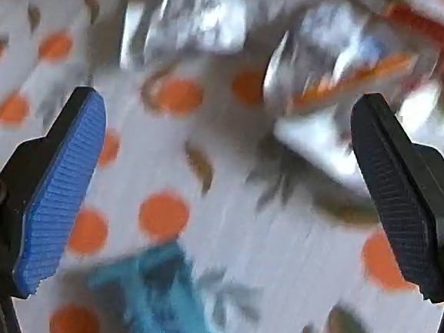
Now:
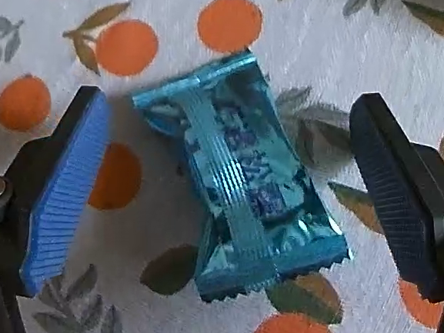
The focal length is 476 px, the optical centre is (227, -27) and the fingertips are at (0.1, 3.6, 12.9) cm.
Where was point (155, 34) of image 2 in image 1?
[105, 221]
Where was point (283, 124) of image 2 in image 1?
[202, 299]
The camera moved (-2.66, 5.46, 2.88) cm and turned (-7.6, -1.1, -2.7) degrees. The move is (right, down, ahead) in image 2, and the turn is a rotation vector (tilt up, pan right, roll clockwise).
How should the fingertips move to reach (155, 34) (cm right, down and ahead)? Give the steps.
In image 1: (105, 221)
Lens distortion: too large to triangulate
Estimated depth ~ 15.2 cm
Right of the camera = (x - centre x) * depth / focal length = (155 - 227) * 15.2 / 476 = -2.3 cm
Down from the camera = (y - centre y) * depth / focal length = (34 - (-27)) * 15.2 / 476 = 1.9 cm
Offset = (right, down, depth) - fingertips = (-2.3, 1.9, 15.2) - (0.1, 3.6, 12.9) = (-2.4, -1.7, 2.3) cm
Between the fingers? no
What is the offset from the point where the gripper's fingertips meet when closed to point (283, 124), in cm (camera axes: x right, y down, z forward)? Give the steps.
In image 1: (202, 299)
Lens distortion: too large to triangulate
Estimated depth ~ 12.8 cm
Right of the camera ~ 1.6 cm
Down from the camera ~ 4.2 cm
Offset = (right, down, depth) - fingertips = (1.6, 4.2, 12.8) - (0.1, 3.6, 12.9) = (1.5, 0.6, -0.1) cm
Between the fingers? yes
